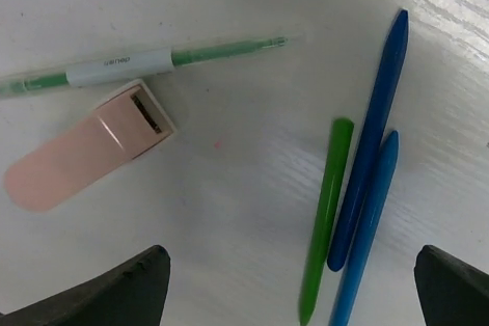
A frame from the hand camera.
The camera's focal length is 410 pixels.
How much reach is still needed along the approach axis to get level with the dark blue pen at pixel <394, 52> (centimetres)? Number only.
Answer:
5.6
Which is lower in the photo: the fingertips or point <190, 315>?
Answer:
point <190, 315>
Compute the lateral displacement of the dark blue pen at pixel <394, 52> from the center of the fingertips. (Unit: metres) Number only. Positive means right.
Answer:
0.038
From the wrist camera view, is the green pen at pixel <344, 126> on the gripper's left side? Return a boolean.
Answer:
false
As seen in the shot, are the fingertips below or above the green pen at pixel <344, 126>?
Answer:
below
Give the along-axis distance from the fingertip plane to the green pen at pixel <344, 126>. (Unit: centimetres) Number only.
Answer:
4.9
